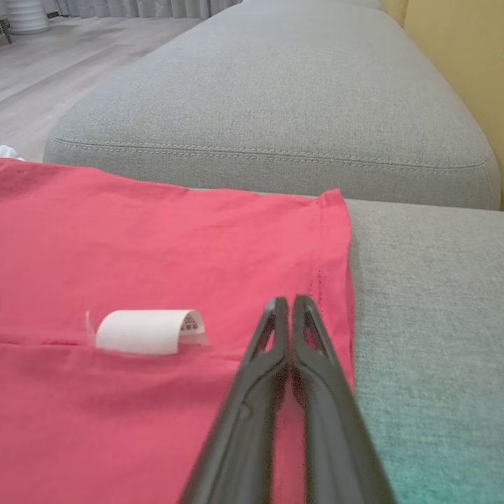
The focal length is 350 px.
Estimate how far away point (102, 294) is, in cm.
14.1
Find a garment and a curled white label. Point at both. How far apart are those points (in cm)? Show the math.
Garment: pixel (12, 244), depth: about 16.1 cm
Curled white label: pixel (146, 330), depth: about 10.9 cm
Offset across the image: about 9.2 cm
Depth offset = 16.1 - 10.9 = 5.2 cm
Total distance = sqrt(offset across the image^2 + depth offset^2) = sqrt(9.2^2 + 5.2^2) = 10.6 cm
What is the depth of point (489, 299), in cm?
15.9
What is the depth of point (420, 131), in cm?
37.1
